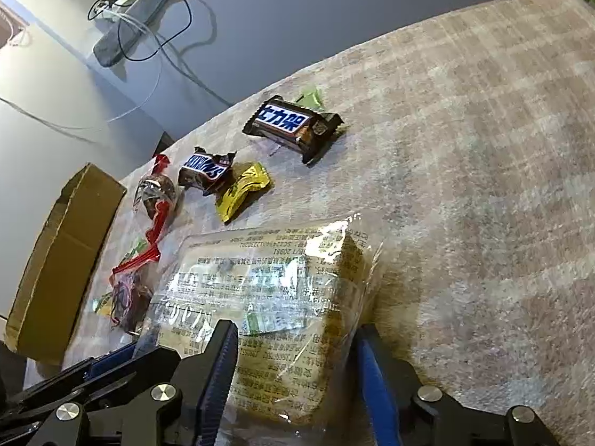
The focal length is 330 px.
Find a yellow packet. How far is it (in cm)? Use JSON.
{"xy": [252, 179], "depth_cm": 22.4}
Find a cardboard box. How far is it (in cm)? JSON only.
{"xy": [45, 309], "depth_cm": 28.2}
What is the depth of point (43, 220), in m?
0.508
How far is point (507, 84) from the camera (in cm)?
14.4
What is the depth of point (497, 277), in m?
0.110
